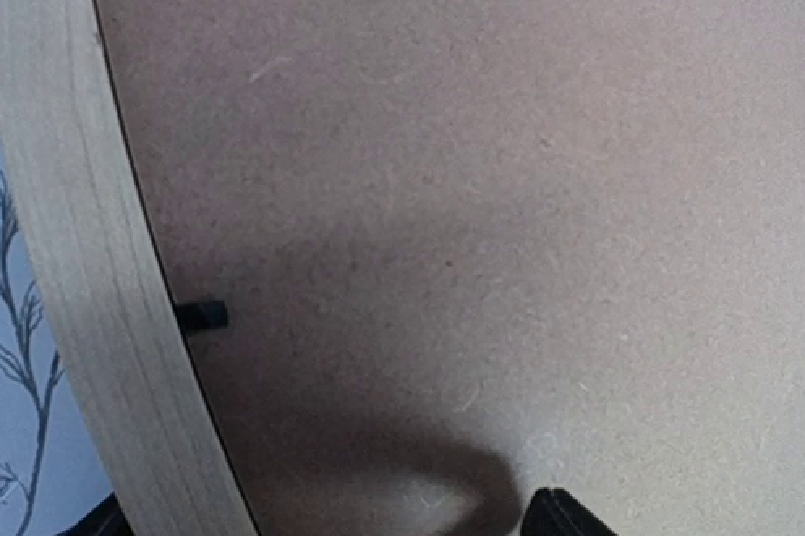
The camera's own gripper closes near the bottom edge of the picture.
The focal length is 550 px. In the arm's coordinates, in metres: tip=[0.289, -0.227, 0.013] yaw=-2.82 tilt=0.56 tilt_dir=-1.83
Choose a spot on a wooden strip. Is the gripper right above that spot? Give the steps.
Wooden strip: pixel (96, 266)
Where the gripper would land: (337, 518)
Offset right in the picture ≈ -0.039 m
Offset up in the picture ≈ 0.048 m
Picture right, in the arm's axes = (cos(yaw), sin(yaw)) = (cos(-2.82), sin(-2.82)) = (-0.949, -0.316)
Picture up, in the arm's axes = (-sin(yaw), cos(yaw)) = (0.316, -0.949)
Move = offset right * picture right + offset up * picture up = -0.039 * (-0.949, -0.316) + 0.048 * (0.316, -0.949) = (0.052, -0.033) m
New position = tip + move = (0.289, -0.227) + (0.052, -0.033) = (0.341, -0.260) m
Distance to move = sqrt(0.052^2 + (-0.033)^2) = 0.062 m
Lined up (within 0.02 m)? 0.062 >= 0.02, so no
